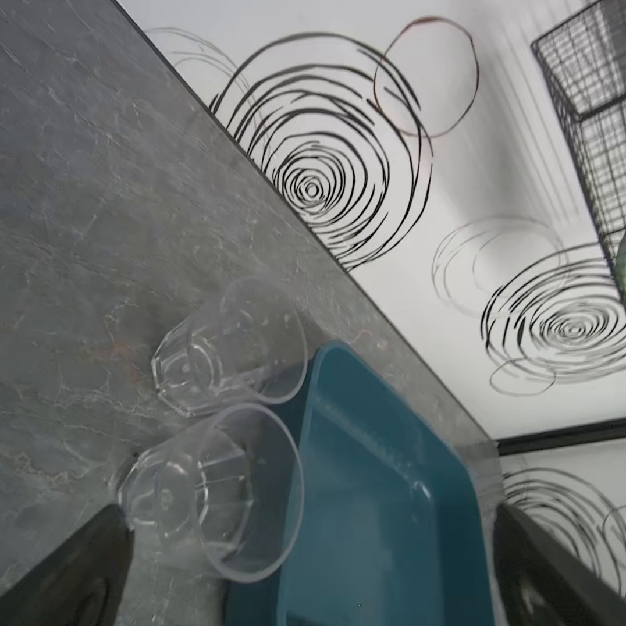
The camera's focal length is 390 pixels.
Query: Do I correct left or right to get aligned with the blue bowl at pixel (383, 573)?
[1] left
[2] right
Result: [2]
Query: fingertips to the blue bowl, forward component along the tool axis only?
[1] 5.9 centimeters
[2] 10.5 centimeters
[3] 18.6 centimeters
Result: [3]
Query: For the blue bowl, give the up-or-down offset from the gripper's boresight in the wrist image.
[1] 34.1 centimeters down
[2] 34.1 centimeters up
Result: [1]
